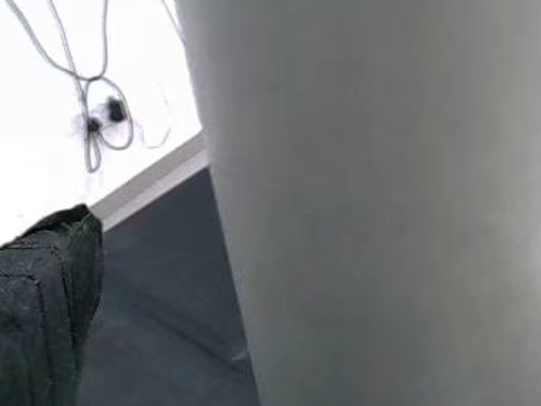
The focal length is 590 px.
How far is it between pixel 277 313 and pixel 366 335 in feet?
0.034

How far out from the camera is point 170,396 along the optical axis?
29.1cm

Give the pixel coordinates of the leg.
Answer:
(393, 161)

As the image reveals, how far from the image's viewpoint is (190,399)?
28.8cm

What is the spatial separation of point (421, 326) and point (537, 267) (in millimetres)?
13

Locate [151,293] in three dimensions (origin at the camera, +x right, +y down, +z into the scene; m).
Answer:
(-0.074, 0.057, 0.360)

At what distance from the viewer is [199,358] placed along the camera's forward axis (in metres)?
0.309

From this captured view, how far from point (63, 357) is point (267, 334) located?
0.030m

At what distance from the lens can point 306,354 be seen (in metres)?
0.066

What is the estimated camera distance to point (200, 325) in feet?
1.085

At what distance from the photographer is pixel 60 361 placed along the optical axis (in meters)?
0.077

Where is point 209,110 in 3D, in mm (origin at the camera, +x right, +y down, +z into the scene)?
(-6, -9, 60)

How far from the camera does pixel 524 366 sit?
2.53 inches

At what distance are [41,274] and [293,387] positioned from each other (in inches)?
1.40

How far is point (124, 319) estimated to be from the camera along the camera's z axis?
0.343 metres
